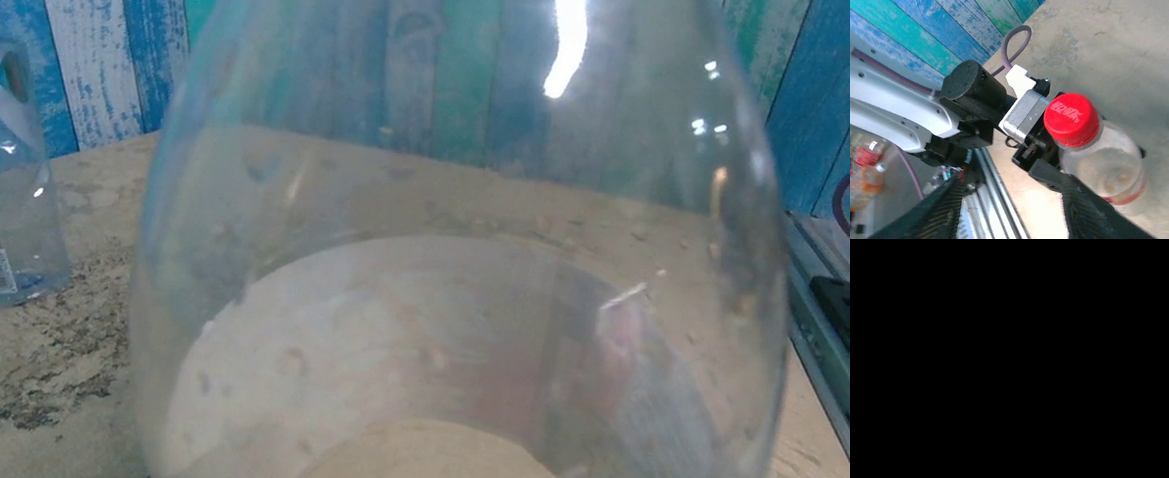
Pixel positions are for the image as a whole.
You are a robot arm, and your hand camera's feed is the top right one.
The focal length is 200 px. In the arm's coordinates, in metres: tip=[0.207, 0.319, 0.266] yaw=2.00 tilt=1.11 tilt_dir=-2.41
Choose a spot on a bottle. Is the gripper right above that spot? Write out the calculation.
Bottle: at (1106, 166)
Where the gripper would land: (1106, 217)
Error right in the image ≈ 0.035 m
Error up in the image ≈ 0.024 m
Image right, in the arm's axes = (cos(yaw), sin(yaw)) = (cos(2.00), sin(2.00)) = (-0.416, 0.909)
Image up, in the arm's axes = (-sin(yaw), cos(yaw)) = (-0.909, -0.416)
Move = error right × image right + error up × image up = 0.035 × (-0.416, 0.909) + 0.024 × (-0.909, -0.416) = (-0.036, 0.022) m
Goal = tip + move = (0.207, 0.319) + (-0.036, 0.022) = (0.171, 0.341) m
Length of the move = √((-0.036)² + 0.022²) = 0.042 m
Lined up (within 0.02 m)? 0.042 ≥ 0.02, so no
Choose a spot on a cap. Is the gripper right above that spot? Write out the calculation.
Cap: at (1071, 119)
Where the gripper would land: (1106, 217)
Error right in the image ≈ 0.031 m (measured parallel to the ground, though from here the point appears left of the landing spot)
Error up in the image ≈ 0.034 m
Image right, in the arm's axes = (cos(yaw), sin(yaw)) = (cos(2.00), sin(2.00)) = (-0.416, 0.909)
Image up, in the arm's axes = (-sin(yaw), cos(yaw)) = (-0.909, -0.416)
Move = error right × image right + error up × image up = 0.031 × (-0.416, 0.909) + 0.034 × (-0.909, -0.416) = (-0.044, 0.014) m
Goal = tip + move = (0.207, 0.319) + (-0.044, 0.014) = (0.163, 0.333) m
Length of the move = √((-0.044)² + 0.014²) = 0.046 m
Lined up (within 0.02 m)? 0.046 ≥ 0.02, so no
